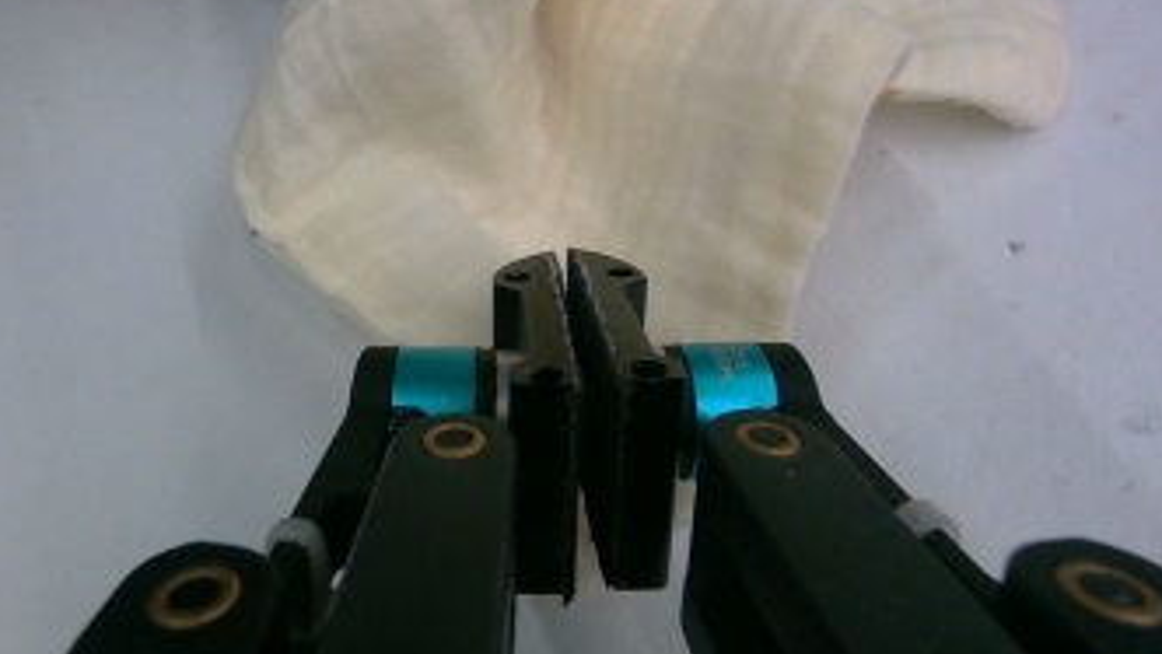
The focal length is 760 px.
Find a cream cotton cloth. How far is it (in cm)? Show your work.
Pixel: (593, 54)
Edge pixels: (250, 106), (1058, 106)
Span in the image = 1058 − 250 = 808 px
Real span ≈ 14.4 cm
Depth = focal length × real span ÷ span in the image = 760 × 14.4 ÷ 808 = 13.5 cm
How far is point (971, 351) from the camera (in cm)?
12.0
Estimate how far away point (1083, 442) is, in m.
0.111
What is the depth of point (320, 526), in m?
0.067
